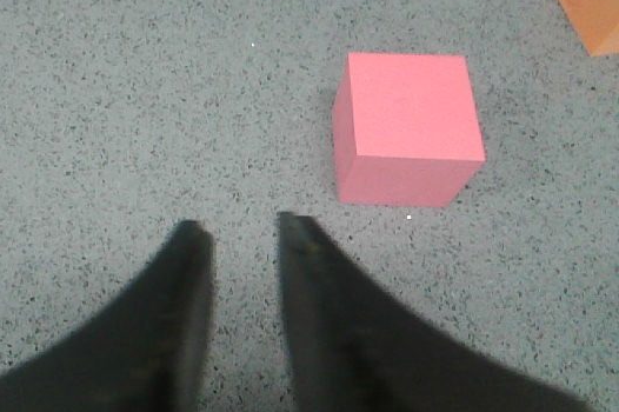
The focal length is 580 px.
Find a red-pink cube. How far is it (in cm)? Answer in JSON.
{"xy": [408, 141], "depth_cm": 27.4}
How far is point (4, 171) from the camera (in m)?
0.329
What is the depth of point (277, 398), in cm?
27.3
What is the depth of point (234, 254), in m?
0.307
